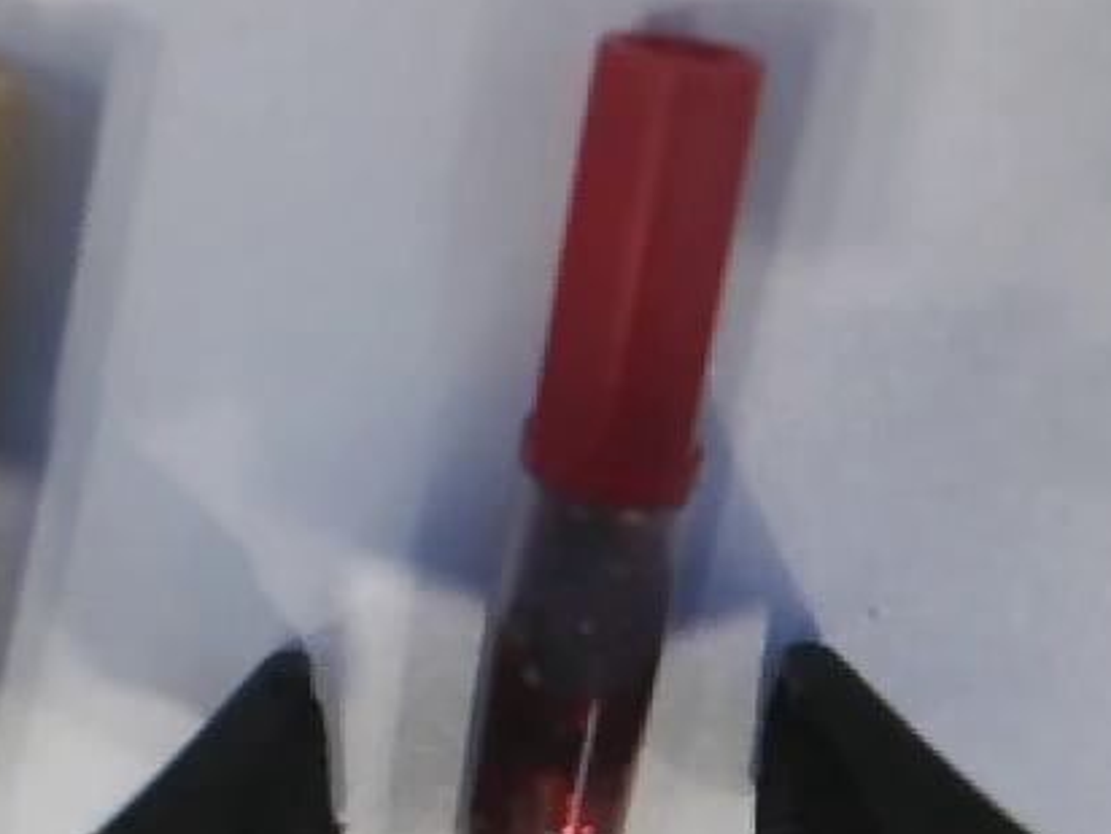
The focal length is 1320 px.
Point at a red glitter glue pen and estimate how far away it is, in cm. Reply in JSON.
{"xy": [613, 454], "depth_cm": 9.6}
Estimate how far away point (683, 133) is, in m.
0.088
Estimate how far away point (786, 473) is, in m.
0.109
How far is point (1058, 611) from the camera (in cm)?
11.5
